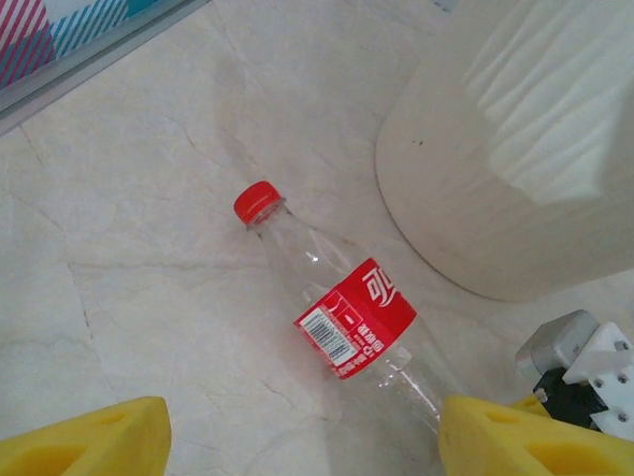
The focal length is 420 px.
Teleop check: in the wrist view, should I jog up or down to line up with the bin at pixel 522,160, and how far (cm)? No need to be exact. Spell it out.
up by two centimetres

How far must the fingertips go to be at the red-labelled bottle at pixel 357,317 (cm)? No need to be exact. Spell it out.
fourteen centimetres

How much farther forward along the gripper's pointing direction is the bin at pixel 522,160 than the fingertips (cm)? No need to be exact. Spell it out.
sixteen centimetres

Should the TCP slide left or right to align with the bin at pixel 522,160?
right

